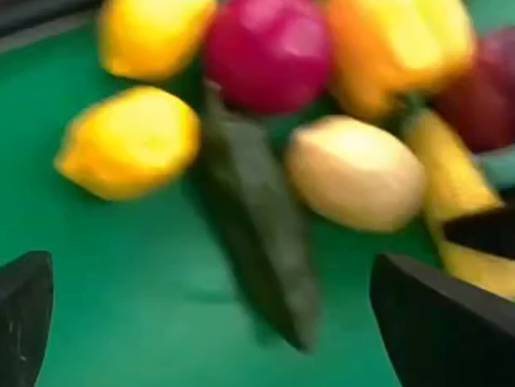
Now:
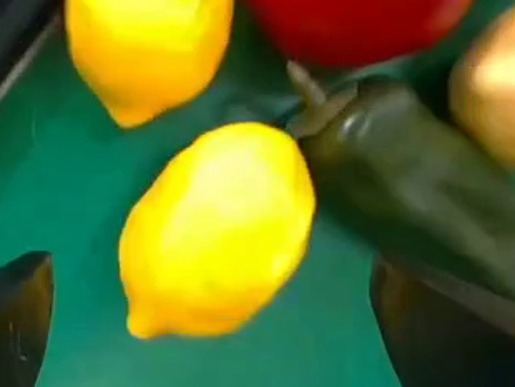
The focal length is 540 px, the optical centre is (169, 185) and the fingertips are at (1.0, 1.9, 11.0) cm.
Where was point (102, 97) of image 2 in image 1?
[103, 50]
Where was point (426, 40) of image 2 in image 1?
[281, 106]
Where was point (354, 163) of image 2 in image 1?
[223, 146]
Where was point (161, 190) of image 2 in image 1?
[117, 100]
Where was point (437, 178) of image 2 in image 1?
[263, 181]
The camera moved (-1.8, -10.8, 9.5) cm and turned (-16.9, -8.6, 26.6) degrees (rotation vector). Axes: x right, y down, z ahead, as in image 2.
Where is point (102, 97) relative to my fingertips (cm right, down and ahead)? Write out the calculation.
In image 1: (103, 50)
Lens distortion: small
With the camera's turn undone = (103, 50) rotated by (16.9, 8.6, -26.6) degrees = (81, -97)
Shift in y = -97 − 97 = -194 px
Pixels from centre = -97 − 185 = -282 px
Depth = (focal length × move down − pixels from centre × move ahead) ÷ shift = (540 × (-10.8) − (-282) × 9.5) ÷ (-194) = (-5832 − (-2679)) ÷ (-194) = -3153 ÷ (-194) = 16.3 cm
Right of the camera = (x − centre x) × depth ÷ focal length = (102 − 169) × 16.3 ÷ 540 = -2.0 cm
Down from the camera = (y − centre y) × depth ÷ focal length = (97 − 185) × 16.3 ÷ 540 = -2.7 cm
Offset = (right, down, depth) − fingertips = (-2.0, -2.7, 16.3) − (1.0, 1.9, 11.0) = (-3.0, -4.6, 5.3) cm
Between the fingers? no
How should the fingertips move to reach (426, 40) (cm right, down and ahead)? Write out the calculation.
In image 1: (281, 106)
Lens distortion: small
With the camera's turn undone = (281, 106) rotated by (16.9, 8.6, -26.6) degrees = (288, -142)
Shift in y = -142 − 40 = -182 px
Pixels from centre = -142 − 185 = -327 px
Depth = (focal length × move down − pixels from centre × move ahead) ÷ shift = (540 × (-10.8) − (-327) × 9.5) ÷ (-182) = (-5832 − (-3106.5)) ÷ (-182) = -2725.5 ÷ (-182) = 15.0 cm
Right of the camera = (x − centre x) × depth ÷ focal length = (426 − 169) × 15.0 ÷ 540 = 7.1 cm
Down from the camera = (y − centre y) × depth ÷ focal length = (40 − 185) × 15.0 ÷ 540 = -4.0 cm
Offset = (right, down, depth) − fingertips = (7.1, -4.0, 15.0) − (1.0, 1.9, 11.0) = (6.1, -5.9, 4.0) cm
Between the fingers? no
